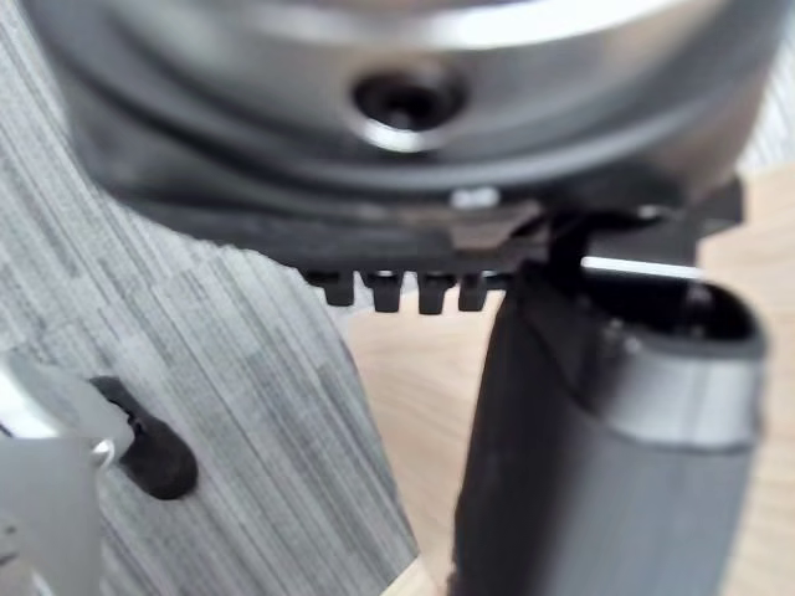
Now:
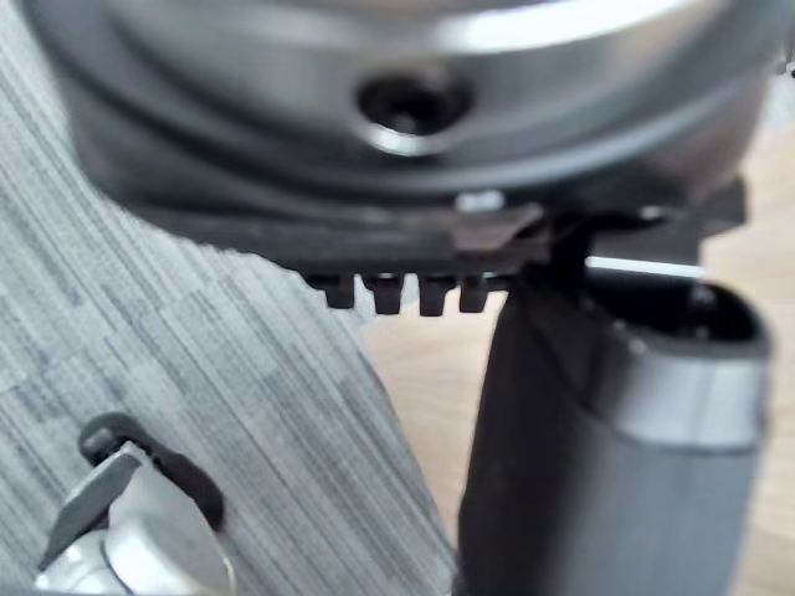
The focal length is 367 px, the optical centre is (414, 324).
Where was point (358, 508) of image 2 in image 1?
[326, 485]
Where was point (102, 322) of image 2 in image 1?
[97, 294]
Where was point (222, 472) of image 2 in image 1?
[200, 441]
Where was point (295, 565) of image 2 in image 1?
[261, 531]
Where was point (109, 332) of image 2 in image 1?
[103, 304]
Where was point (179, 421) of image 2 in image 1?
[163, 391]
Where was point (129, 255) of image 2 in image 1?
[126, 232]
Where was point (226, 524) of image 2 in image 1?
[199, 488]
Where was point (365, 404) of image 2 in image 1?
[342, 389]
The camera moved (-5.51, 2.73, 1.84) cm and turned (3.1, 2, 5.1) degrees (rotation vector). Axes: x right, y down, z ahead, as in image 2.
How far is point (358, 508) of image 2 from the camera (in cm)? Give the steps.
Same point in image 1: (326, 485)
Lens distortion: small
Without the rotation = (326, 485) rotated by (-3.1, -2, -5.1) degrees = (326, 519)
Parallax in x = 326 - 358 = -32 px
Pixels from centre = 326 - 414 = -88 px
Depth = (focal length · move right - pixels from centre · move ahead) / parallax = (367 · (-5.51) - (-88) · 1.84) / (-32) = (-2022.17 - (-161.92)) / (-32) = -1860.25 / (-32) = 58.1 cm
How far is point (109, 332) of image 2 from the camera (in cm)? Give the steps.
Same point in image 1: (103, 304)
Lens distortion: small
Without the rotation = (103, 304) rotated by (-3.1, -2, -5.1) degrees = (80, 353)
Parallax in x = 80 - 109 = -29 px
Pixels from centre = 80 - 414 = -334 px
Depth = (focal length · move right - pixels from centre · move ahead) / parallax = (367 · (-5.51) - (-334) · 1.84) / (-29) = (-2022.17 - (-614.56)) / (-29) = -1407.61 / (-29) = 48.5 cm
